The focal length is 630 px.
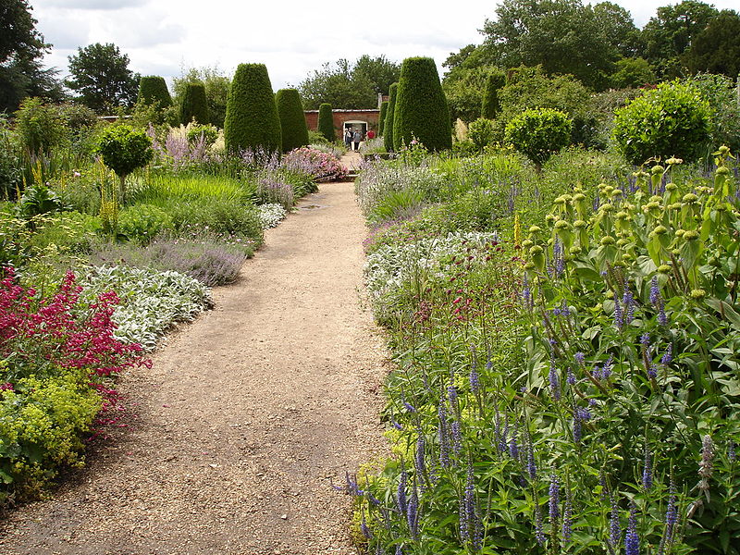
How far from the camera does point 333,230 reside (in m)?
10.9

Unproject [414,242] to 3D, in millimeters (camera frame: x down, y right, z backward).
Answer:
(-387, 500, -7023)

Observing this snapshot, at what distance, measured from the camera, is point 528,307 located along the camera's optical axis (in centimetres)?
254

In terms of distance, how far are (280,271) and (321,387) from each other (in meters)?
3.79

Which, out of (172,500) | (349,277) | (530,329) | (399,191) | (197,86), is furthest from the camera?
(197,86)

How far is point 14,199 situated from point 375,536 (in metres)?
9.72

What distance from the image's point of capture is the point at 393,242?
779 centimetres

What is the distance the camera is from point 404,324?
5020 mm

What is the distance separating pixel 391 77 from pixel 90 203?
5960 cm

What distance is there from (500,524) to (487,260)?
9.49 feet

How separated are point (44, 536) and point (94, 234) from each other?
536 centimetres

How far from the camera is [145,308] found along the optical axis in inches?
225

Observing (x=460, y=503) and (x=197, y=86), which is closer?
(x=460, y=503)

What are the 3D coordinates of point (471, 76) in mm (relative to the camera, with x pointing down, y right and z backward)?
(-11191, 5634, -35031)

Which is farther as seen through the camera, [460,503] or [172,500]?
[172,500]

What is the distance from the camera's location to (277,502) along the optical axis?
10.0 feet

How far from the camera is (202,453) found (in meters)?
3.54

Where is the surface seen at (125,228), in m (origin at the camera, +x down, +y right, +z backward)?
(-0.64, -3.17, -8.16)

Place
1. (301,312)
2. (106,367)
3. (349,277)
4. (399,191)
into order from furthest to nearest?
(399,191), (349,277), (301,312), (106,367)

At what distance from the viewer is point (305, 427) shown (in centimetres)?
383

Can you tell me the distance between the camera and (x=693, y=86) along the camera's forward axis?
1144cm

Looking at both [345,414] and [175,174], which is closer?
[345,414]

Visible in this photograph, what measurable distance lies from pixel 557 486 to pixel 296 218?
1092 centimetres
